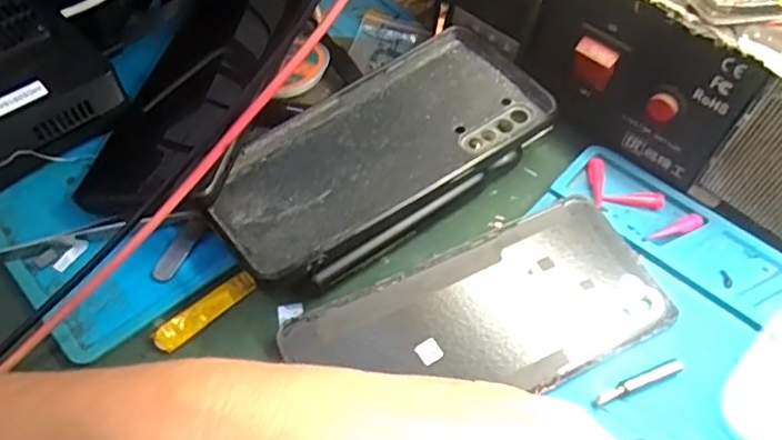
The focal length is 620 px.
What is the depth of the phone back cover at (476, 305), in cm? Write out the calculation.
Edges: (282, 358), (606, 219)
Real size across the view ≈ 14.6 cm
Apparent size = √((606 − 282)² + (358 − 219)²) = 353 px
Distance = focal length × real size ÷ apparent size = 620 × 14.6 ÷ 353 = 25.6 cm
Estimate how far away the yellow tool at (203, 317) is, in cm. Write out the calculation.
Edges: (155, 346), (250, 275)
Real size across the view ≈ 4.9 cm
Apparent size = √((250 − 155)² + (346 − 275)²) = 119 px
Distance = focal length × real size ÷ apparent size = 620 × 4.9 ÷ 119 = 25.5 cm
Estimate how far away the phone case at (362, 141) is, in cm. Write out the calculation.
Edges: (238, 252), (518, 66)
Real size across the view ≈ 15.6 cm
Apparent size = √((518 − 238)² + (252 − 66)²) = 336 px
Distance = focal length × real size ÷ apparent size = 620 × 15.6 ÷ 336 = 28.8 cm
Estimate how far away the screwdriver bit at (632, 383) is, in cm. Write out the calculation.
Edges: (592, 403), (683, 363)
Real size across the view ≈ 3.9 cm
Apparent size = √((683 − 592)² + (403 − 363)²) = 99 px
Distance = focal length × real size ÷ apparent size = 620 × 3.9 ÷ 99 = 24.4 cm
